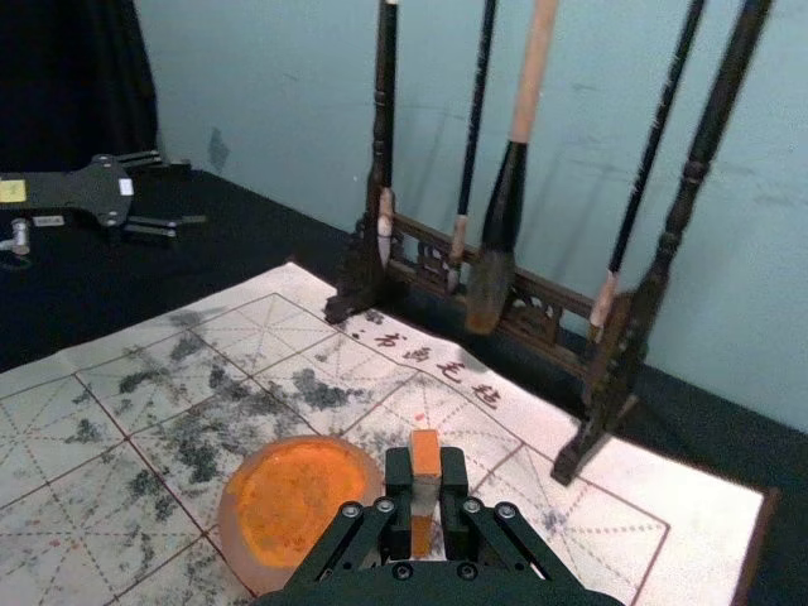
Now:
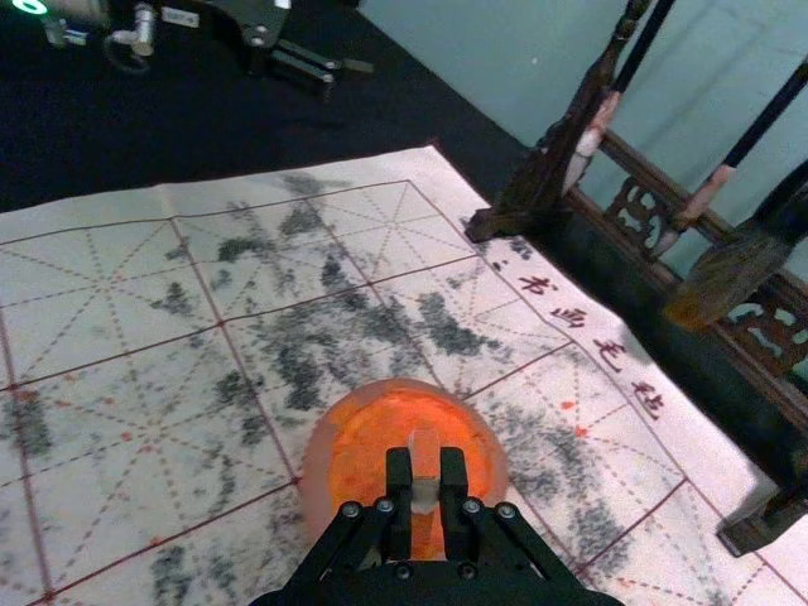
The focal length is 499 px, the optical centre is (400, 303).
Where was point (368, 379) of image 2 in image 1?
[257, 445]
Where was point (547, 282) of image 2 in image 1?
[397, 335]
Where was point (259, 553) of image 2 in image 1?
[179, 595]
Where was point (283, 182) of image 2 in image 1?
[169, 321]
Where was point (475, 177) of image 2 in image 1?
[330, 275]
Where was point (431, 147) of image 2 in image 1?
[290, 263]
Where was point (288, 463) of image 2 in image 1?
[197, 523]
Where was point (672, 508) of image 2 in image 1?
[512, 465]
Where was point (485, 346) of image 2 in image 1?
[351, 396]
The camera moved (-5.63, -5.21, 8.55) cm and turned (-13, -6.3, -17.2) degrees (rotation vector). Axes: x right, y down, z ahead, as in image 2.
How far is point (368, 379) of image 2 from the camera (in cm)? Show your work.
Match in image 1: (257, 445)
Lens distortion: small
With the camera's turn undone = (257, 445) rotated by (13, 6.3, 17.2) degrees = (300, 290)
Shift in y = 290 − 379 = -89 px
Pixels from centre = 290 − 303 = -13 px
Depth = (focal length × move down − pixels from centre × move ahead) ÷ shift = (499 × (-5.21) − (-13) × 8.55) ÷ (-89) = (-2599.79 − (-111.15)) ÷ (-89) = -2488.64 ÷ (-89) = 28.0 cm
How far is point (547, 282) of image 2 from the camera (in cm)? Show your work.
Match in image 1: (397, 335)
Lens distortion: small
With the camera's turn undone = (397, 335) rotated by (13, 6.3, 17.2) degrees = (459, 228)
Shift in x = 459 − 547 = -88 px
Pixels from centre = 459 − 400 = 59 px
Depth = (focal length × move right − pixels from centre × move ahead) ÷ shift = (499 × (-5.63) − 59 × 8.55) ÷ (-88) = (-2809.37 − 504.45) ÷ (-88) = -3313.82 ÷ (-88) = 37.7 cm
